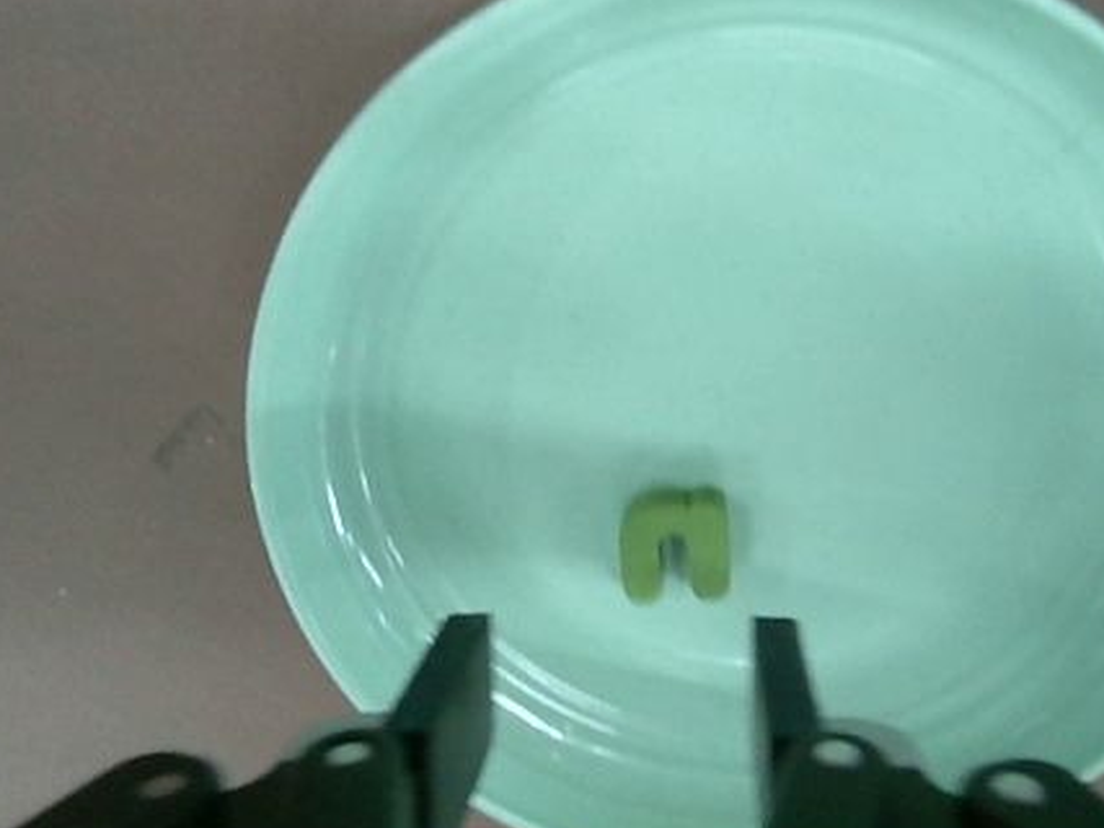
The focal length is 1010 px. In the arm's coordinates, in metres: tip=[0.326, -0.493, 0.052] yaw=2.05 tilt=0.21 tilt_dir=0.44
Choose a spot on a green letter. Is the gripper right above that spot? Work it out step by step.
Green letter: at (673, 513)
Spot straight below the gripper: (633, 558)
Gap right in the picture ≈ 0.009 m
Gap up in the picture ≈ 0.010 m
Picture right, in the arm's axes = (cos(yaw), sin(yaw)) = (cos(2.05), sin(2.05)) = (-0.461, 0.887)
Picture up, in the arm's axes = (-sin(yaw), cos(yaw)) = (-0.887, -0.461)
Move = gap right × picture right + gap up × picture up = 0.009 × (-0.461, 0.887) + 0.010 × (-0.887, -0.461) = (-0.013, 0.003) m
Target = tip + move = (0.326, -0.493) + (-0.013, 0.003) = (0.313, -0.490) m
Length of the move = √((-0.013)² + 0.003²) = 0.013 m
Lined up (within 0.02 m)? 0.013 < 0.02, so yes
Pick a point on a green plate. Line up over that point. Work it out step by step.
Green plate: at (880, 161)
Spot straight below the gripper: (633, 558)
Gap right in the picture ≈ 0.050 m
Gap up in the picture ≈ 0.081 m
Picture right, in the arm's axes = (cos(yaw), sin(yaw)) = (cos(2.05), sin(2.05)) = (-0.461, 0.887)
Picture up, in the arm's axes = (-sin(yaw), cos(yaw)) = (-0.887, -0.461)
Move = gap right × picture right + gap up × picture up = 0.050 × (-0.461, 0.887) + 0.081 × (-0.887, -0.461) = (-0.095, 0.007) m
Target = tip + move = (0.326, -0.493) + (-0.095, 0.007) = (0.231, -0.486) m
Length of the move = √((-0.095)² + 0.007²) = 0.095 m
Lined up to begin with (within 0.02 m)? 0.095 ≥ 0.02, so no
